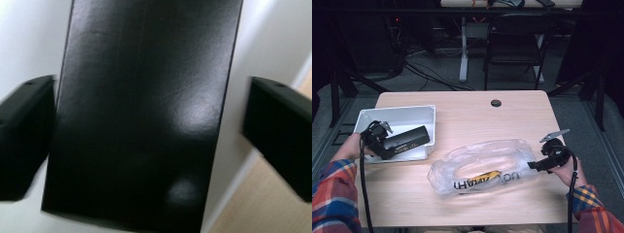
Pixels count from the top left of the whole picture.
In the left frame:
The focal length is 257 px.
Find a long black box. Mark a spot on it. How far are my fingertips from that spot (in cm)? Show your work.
Where the fingertips would meet: pixel (155, 96), depth ≈ 11.2 cm
Long black box: pixel (149, 86), depth ≈ 7.8 cm
Forward = object depth - fingertip depth = 7.8 - 11.2 = -3.4 cm
Right of the fingertips ≈ -0.5 cm
Down from the fingertips ≈ -0.4 cm
Total distance = √(forward² + right² + down²) = √((-3.4)² + (-0.5)² + (-0.4)²) = 3.5 cm
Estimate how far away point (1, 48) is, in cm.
13.1
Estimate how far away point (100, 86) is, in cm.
7.9
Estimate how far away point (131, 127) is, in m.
0.08
